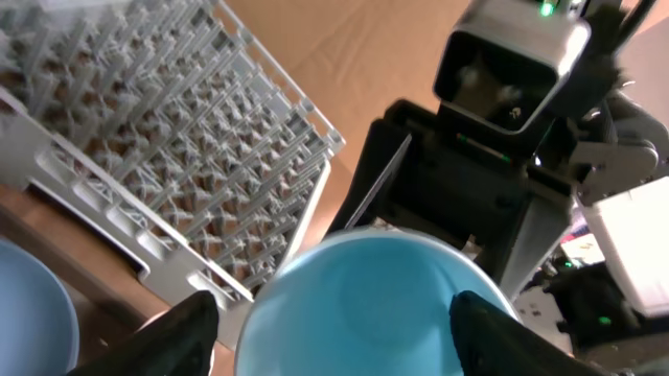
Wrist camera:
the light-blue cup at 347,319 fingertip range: 19 millimeters.
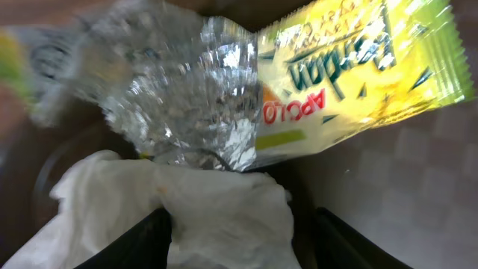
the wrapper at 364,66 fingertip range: 77 millimeters.
